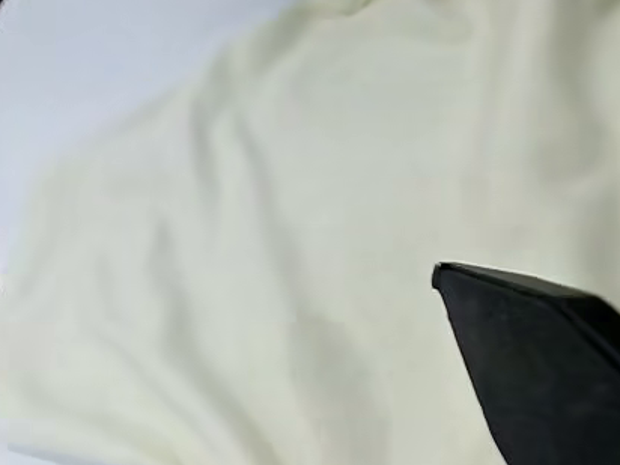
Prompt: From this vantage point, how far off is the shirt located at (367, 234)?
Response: 0.230 m

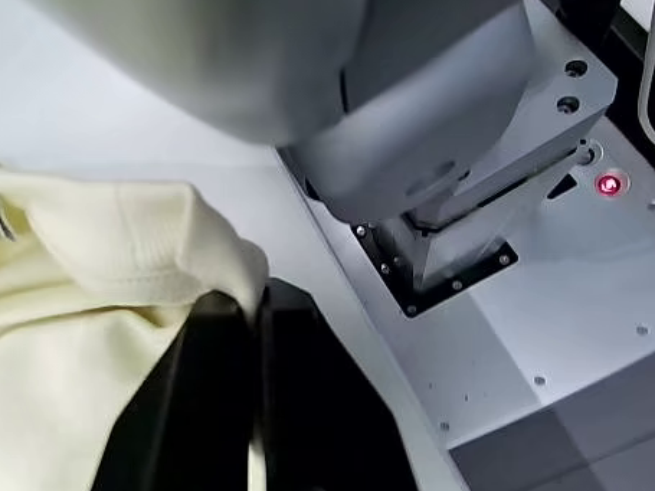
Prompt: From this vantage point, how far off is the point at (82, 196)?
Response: 0.083 m

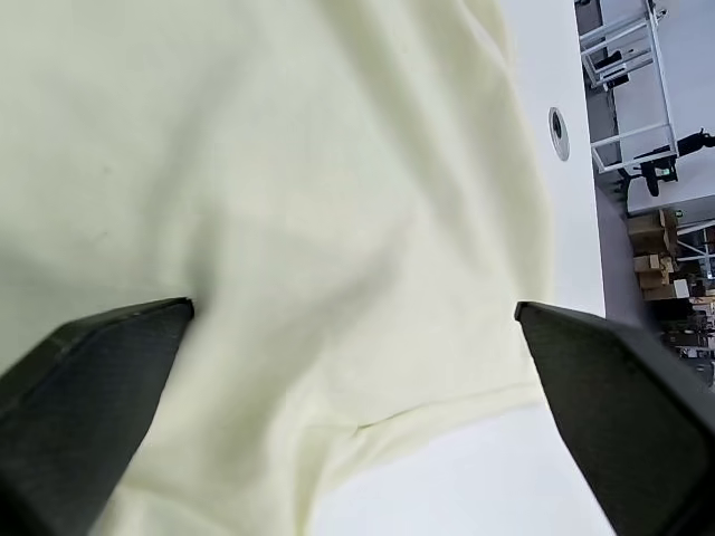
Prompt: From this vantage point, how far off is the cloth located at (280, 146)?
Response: 0.113 m

